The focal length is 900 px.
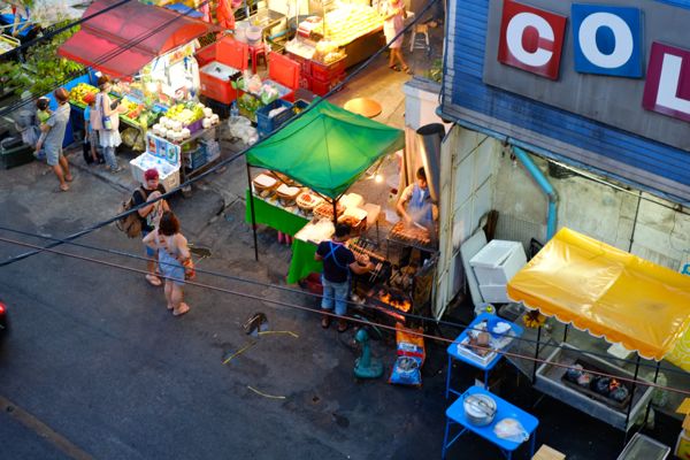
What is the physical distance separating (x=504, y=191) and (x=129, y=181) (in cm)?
707

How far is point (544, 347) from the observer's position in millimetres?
12094

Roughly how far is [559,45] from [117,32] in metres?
9.11

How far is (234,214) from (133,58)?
3264mm

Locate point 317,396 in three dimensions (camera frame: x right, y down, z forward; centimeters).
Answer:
(-36, 224, 1214)

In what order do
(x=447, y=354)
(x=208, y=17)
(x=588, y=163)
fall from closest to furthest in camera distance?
(x=588, y=163) < (x=447, y=354) < (x=208, y=17)

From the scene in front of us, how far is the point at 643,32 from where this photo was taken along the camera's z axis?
935 centimetres

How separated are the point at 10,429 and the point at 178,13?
8328 millimetres

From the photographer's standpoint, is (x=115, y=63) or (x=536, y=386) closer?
(x=536, y=386)

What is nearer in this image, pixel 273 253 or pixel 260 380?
pixel 260 380

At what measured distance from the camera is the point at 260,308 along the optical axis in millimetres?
13625

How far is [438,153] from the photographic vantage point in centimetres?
1288

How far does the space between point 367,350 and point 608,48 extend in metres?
5.06

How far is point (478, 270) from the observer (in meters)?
13.1

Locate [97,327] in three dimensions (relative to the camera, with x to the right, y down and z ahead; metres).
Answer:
(-3.66, 1.44, 13.31)

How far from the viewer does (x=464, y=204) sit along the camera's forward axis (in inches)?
506

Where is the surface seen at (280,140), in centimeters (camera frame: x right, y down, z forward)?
(-100, -137, 1384)

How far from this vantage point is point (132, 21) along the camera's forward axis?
53.8 feet

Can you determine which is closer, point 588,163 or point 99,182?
point 588,163

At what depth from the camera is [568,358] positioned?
12.1m

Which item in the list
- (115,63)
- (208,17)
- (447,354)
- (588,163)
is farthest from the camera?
(208,17)

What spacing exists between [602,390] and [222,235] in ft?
22.6

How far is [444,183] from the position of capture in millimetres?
12031
